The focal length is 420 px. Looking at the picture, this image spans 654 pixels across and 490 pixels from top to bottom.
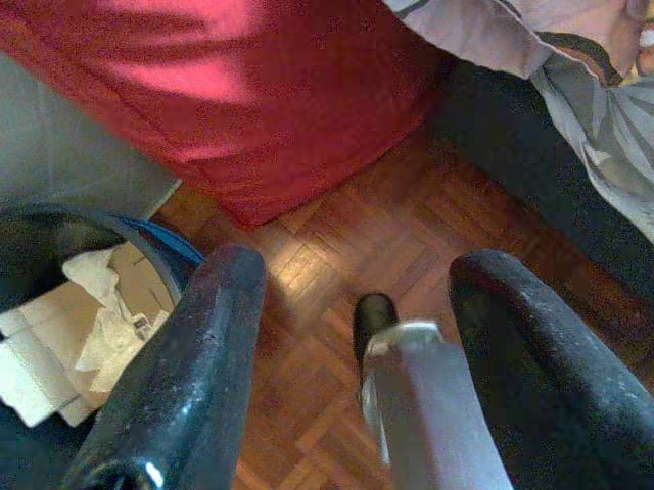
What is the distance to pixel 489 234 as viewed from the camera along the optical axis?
64.5cm

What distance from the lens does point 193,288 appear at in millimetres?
76

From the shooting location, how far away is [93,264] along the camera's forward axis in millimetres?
535

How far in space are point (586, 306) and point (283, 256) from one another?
481mm

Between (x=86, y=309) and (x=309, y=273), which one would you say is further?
(x=309, y=273)

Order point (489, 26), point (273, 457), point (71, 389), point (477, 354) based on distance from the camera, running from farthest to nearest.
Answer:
point (273, 457) > point (71, 389) > point (489, 26) > point (477, 354)

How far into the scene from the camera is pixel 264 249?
2.195ft

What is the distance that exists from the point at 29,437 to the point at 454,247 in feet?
2.04

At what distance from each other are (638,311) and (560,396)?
72.5cm

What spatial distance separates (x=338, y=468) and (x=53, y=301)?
1.558ft

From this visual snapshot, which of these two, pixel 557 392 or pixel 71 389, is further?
pixel 71 389

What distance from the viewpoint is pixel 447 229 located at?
2.134 ft

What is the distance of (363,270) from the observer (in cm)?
65.6

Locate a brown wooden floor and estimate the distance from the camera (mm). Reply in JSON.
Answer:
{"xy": [337, 256], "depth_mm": 661}

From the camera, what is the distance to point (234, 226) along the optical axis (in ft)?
2.21

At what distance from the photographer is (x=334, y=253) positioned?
2.169ft

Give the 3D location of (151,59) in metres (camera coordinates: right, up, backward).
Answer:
(-0.117, 0.125, -0.274)

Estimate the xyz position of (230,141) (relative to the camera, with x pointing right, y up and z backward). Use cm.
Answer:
(-9.0, 9.9, -38.9)
